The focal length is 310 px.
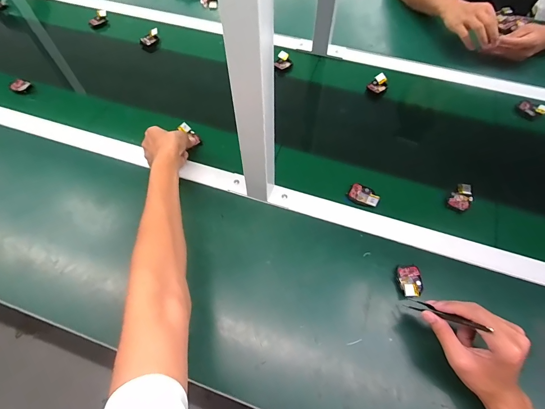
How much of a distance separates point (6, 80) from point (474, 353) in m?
1.038

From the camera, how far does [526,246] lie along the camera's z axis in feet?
1.737

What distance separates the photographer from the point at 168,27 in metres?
0.798

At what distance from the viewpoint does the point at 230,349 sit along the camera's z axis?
0.496 meters

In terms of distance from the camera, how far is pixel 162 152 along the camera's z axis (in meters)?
0.476

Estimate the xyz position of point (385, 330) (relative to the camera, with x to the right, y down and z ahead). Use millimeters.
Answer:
(172, 192, 476)

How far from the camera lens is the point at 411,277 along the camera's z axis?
484 mm

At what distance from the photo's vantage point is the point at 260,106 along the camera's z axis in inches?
14.70

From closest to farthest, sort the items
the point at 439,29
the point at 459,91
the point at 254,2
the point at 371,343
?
the point at 254,2 < the point at 371,343 < the point at 459,91 < the point at 439,29

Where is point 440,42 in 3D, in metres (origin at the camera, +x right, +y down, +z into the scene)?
(0.469, -0.454, 0.875)

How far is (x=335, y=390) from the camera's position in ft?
1.520

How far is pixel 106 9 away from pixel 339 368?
101.8 centimetres

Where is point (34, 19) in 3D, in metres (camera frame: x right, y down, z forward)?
(-0.783, -0.610, 1.029)

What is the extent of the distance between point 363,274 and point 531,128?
1.714ft

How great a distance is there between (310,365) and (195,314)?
200 mm

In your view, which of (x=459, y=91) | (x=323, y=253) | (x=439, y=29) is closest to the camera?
(x=323, y=253)

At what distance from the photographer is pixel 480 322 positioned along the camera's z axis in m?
0.362

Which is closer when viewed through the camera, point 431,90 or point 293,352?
point 293,352

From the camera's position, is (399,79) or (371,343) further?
(399,79)

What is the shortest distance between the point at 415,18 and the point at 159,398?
3.451 ft

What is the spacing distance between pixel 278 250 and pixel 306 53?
1.712 ft

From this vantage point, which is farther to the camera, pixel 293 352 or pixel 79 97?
pixel 79 97

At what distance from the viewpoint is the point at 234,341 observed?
1.640 feet
